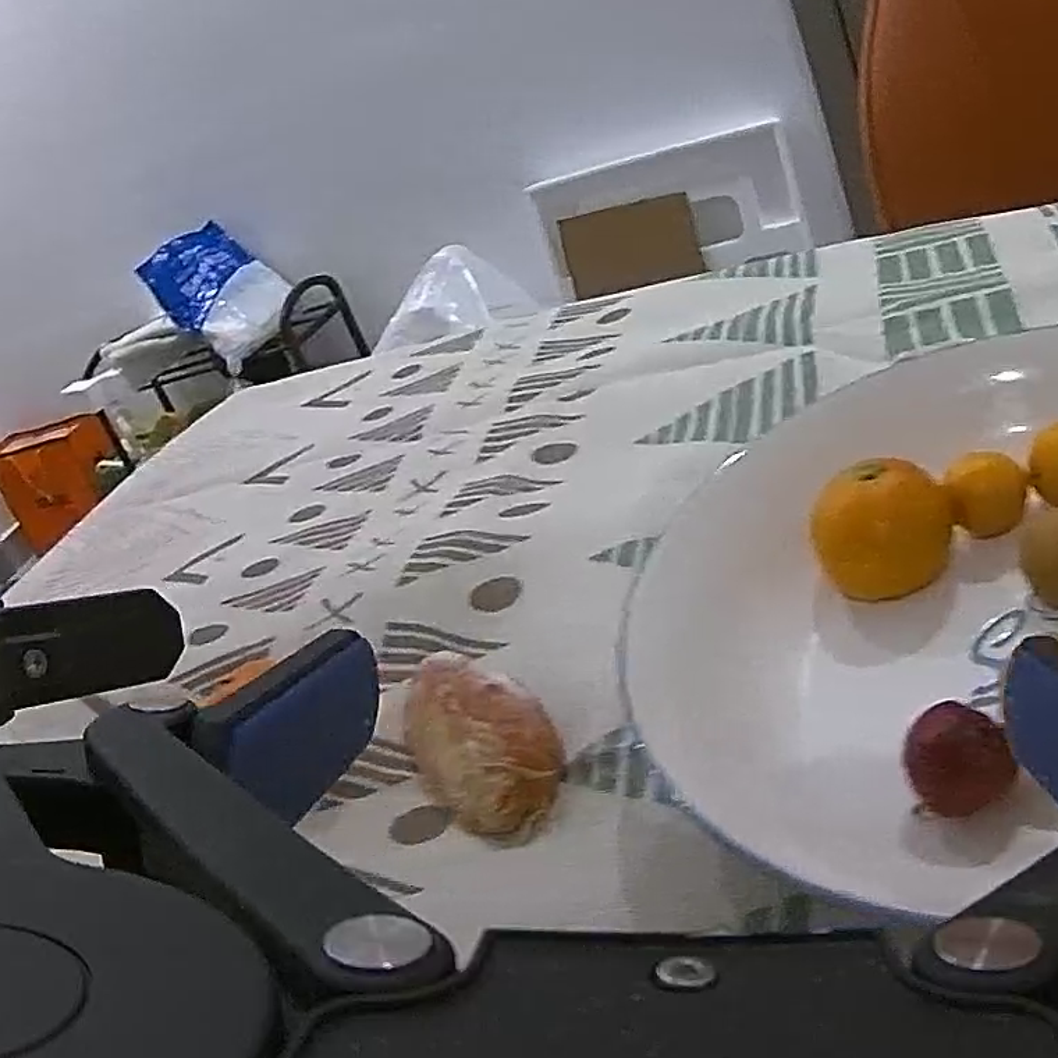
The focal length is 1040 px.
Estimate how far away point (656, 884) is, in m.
0.215
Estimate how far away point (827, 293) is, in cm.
47.6
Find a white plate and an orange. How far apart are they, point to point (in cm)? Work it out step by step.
White plate: at (776, 696), depth ≈ 24.8 cm
Orange: at (883, 515), depth ≈ 26.4 cm
Difference across the image ≈ 5.2 cm
Depth difference = 26.4 − 24.8 = 1.6 cm
Total distance = √(difference across the image² + depth difference²) = √(5.2² + 1.6²) = 5.4 cm
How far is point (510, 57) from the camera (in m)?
1.726
